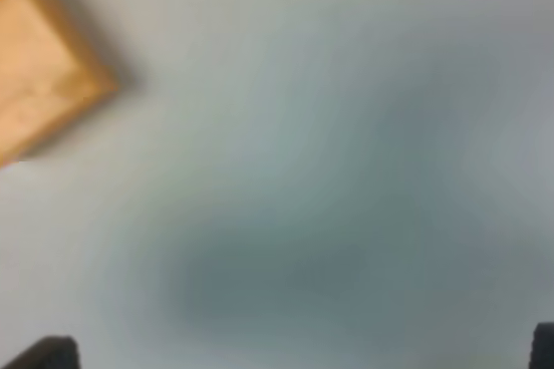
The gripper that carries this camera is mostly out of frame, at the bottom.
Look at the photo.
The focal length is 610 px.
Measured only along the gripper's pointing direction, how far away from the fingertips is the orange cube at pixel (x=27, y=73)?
6.7 centimetres
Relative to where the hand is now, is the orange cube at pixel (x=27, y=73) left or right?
Left
